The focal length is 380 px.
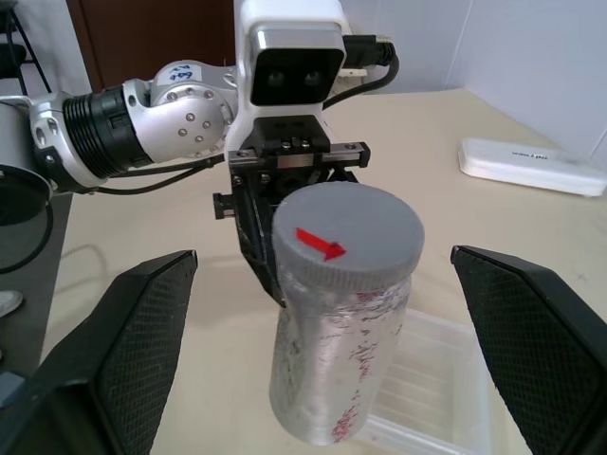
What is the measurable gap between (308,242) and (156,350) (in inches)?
2.13

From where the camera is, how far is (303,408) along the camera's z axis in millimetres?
155

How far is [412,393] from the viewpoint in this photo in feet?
0.944

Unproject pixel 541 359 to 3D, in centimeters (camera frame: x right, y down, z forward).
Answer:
(4.4, 2.5, 6.8)

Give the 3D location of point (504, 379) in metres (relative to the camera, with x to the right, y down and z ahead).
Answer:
(0.044, 0.033, 0.079)

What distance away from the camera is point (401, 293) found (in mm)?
120

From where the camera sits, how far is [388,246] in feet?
0.371

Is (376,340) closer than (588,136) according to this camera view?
Yes

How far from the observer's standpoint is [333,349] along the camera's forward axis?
0.129 m

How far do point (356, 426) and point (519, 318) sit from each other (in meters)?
0.121

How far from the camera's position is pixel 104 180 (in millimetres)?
271

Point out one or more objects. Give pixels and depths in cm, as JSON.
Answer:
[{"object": "box", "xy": [436, 379], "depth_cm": 30.0}]

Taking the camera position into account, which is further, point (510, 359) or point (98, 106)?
point (98, 106)

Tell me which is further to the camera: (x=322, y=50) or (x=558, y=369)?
(x=322, y=50)

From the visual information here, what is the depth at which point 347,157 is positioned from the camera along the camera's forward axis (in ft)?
0.653

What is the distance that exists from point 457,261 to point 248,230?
0.100 m

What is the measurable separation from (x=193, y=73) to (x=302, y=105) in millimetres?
98

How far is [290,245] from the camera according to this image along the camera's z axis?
112mm
